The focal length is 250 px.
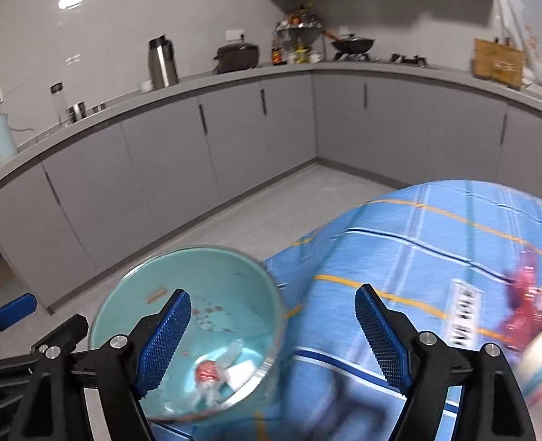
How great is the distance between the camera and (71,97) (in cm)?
102.9

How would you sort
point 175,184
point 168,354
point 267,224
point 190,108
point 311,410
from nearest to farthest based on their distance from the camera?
1. point 168,354
2. point 311,410
3. point 190,108
4. point 175,184
5. point 267,224

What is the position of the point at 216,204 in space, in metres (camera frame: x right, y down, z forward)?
(-0.309, -0.093, 1.422)

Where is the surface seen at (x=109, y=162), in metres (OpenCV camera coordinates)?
(-0.698, -0.253, 0.916)

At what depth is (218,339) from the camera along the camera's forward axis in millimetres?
405

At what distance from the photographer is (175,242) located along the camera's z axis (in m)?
1.315

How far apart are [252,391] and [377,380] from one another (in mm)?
95

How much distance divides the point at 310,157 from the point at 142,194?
47.27 inches

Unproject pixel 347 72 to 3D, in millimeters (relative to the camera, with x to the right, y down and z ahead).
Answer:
(467, -898, 1300)

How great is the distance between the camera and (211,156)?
49.91 inches

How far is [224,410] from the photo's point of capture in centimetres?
15.2

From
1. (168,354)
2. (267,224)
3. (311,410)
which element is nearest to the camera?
(168,354)

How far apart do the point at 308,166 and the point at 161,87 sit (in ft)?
3.978

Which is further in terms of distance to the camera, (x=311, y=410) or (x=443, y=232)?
(x=443, y=232)

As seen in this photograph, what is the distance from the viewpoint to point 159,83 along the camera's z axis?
0.958 meters

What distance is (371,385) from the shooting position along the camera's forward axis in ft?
0.445

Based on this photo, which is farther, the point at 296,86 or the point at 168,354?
the point at 296,86

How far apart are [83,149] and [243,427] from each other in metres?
1.102

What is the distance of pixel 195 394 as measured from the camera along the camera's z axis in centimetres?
28.2

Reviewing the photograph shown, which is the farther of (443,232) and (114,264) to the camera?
(114,264)

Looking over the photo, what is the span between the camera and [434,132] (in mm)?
1089

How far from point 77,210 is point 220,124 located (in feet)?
2.714

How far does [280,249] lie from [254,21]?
1.825 metres
